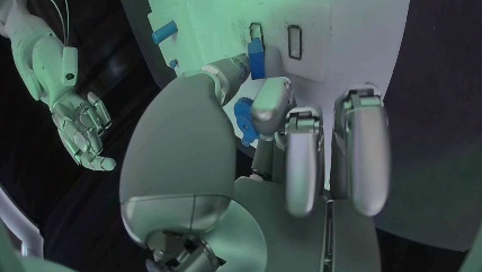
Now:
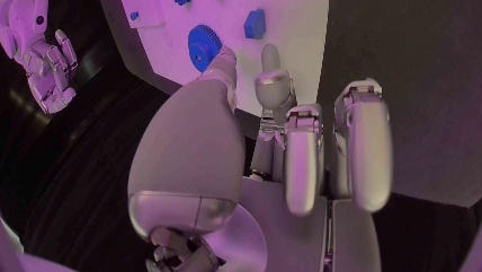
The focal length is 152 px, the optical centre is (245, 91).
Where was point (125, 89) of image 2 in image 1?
[151, 94]
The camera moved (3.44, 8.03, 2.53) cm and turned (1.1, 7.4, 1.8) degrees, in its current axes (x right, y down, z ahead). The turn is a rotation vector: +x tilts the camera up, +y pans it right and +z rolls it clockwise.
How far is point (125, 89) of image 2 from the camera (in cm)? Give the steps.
In image 1: (151, 94)
Lens distortion: too large to triangulate
Estimated depth ≈ 99.0 cm
